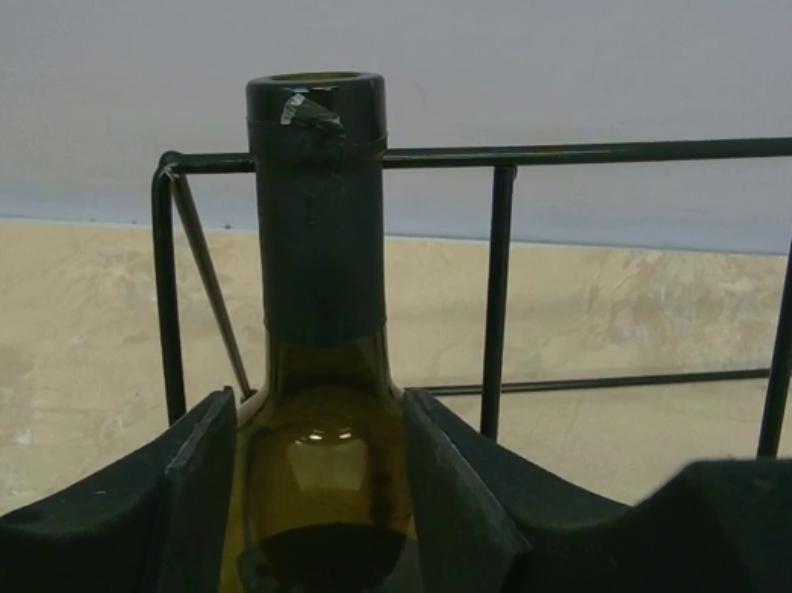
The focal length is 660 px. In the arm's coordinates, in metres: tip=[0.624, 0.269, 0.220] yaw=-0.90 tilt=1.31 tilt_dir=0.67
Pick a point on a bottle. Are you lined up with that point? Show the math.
Bottle: pixel (320, 536)
Where the gripper would land if it went straight down: (319, 405)
Error right in the image ≈ 0.000 m
Error up in the image ≈ -0.026 m
Image right, in the arm's axes = (cos(yaw), sin(yaw)) = (cos(-0.90), sin(-0.90)) = (0.622, -0.783)
Image up, in the arm's axes = (-sin(yaw), cos(yaw)) = (0.783, 0.622)
Move = error right × image right + error up × image up = 0.000 × (0.622, -0.783) + (-0.026) × (0.783, 0.622) = (-0.020, -0.016) m
Target = tip + move = (0.624, 0.269) + (-0.020, -0.016) = (0.604, 0.253) m
Distance to move = √((-0.020)² + (-0.016)²) = 0.026 m
Lined up (within 0.02 m)? 0.026 ≥ 0.02, so no
